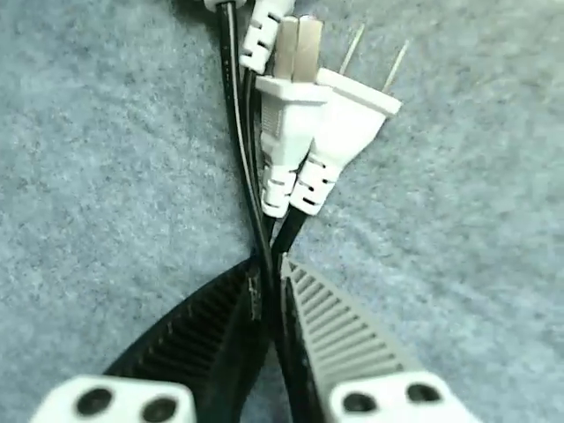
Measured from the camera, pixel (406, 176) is one hundred four millimetres away.
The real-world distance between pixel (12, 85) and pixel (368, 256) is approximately one hundred eleven millimetres.
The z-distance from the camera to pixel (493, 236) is one hundred three millimetres.
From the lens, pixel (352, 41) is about one hundred one millimetres away.
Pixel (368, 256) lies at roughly one hundred nine millimetres from the camera.
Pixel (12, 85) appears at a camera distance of one hundred thirteen millimetres.
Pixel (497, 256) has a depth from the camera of one hundred four millimetres.
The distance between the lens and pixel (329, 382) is seventy-nine millimetres.
